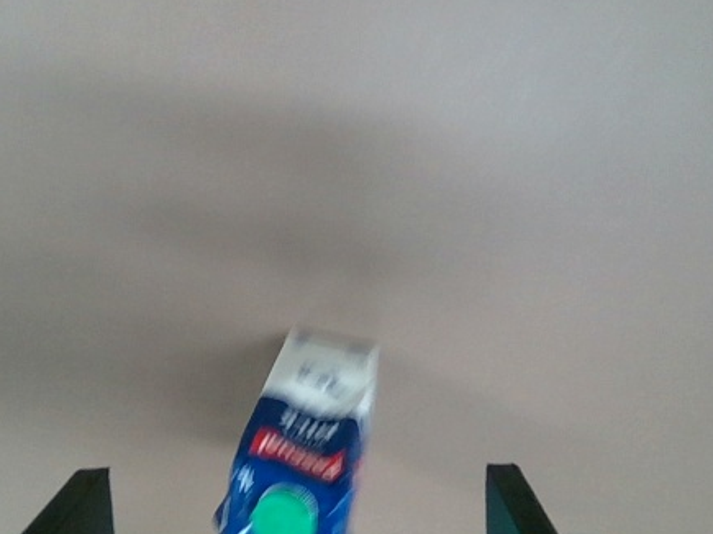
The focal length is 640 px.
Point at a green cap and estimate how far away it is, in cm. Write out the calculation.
Pixel: (284, 520)
Opposite edges: (251, 520), (317, 520)
Size in the image = 317 - 251 = 66 px
Actual size ≈ 3.9 cm
Distance = focal length · actual size / size in the image = 640 · 3.9 / 66 = 37.8 cm
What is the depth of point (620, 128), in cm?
47.0
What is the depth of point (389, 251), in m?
0.508
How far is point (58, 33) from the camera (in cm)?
48.9
